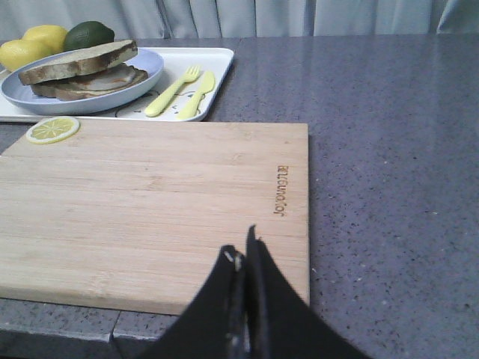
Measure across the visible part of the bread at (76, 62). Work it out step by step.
Actual size ≈ 16.5 cm
Edges: (18, 76), (137, 49)
Size in pixels = sqrt((137 - 18)^2 + (76 - 49)^2) = 122 px
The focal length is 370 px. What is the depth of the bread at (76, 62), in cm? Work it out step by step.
Distance = focal length * actual size / size in pixels = 370 * 16.5 / 122 = 50.0 cm
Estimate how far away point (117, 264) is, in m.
0.271
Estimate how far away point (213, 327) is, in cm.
7.1
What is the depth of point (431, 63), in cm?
58.0
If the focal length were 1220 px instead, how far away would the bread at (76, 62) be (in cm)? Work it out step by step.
Distance = focal length * actual size / size in pixels = 1220 * 16.5 / 122 = 165.0 cm
